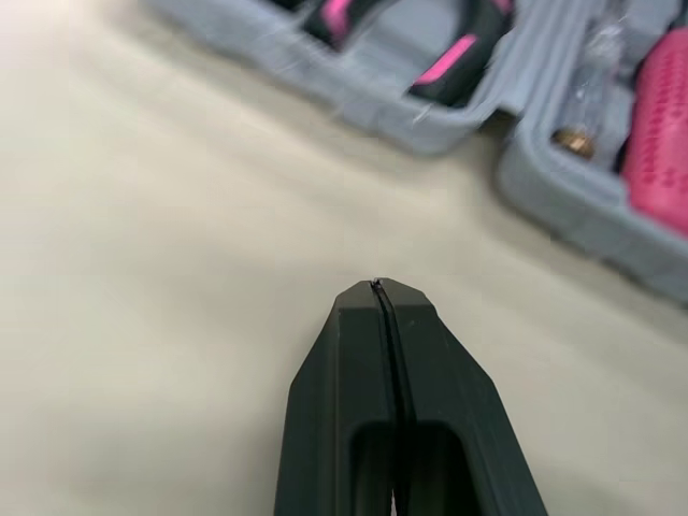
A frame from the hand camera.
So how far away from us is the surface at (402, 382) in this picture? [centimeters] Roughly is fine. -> ~6 centimeters
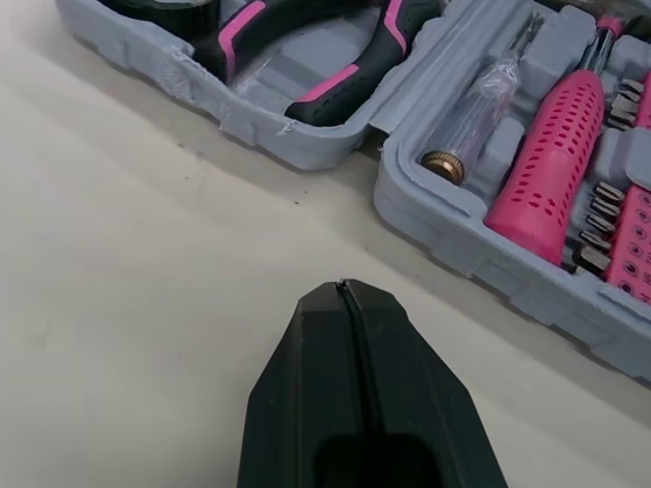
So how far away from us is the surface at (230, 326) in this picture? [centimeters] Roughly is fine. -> ~12 centimeters
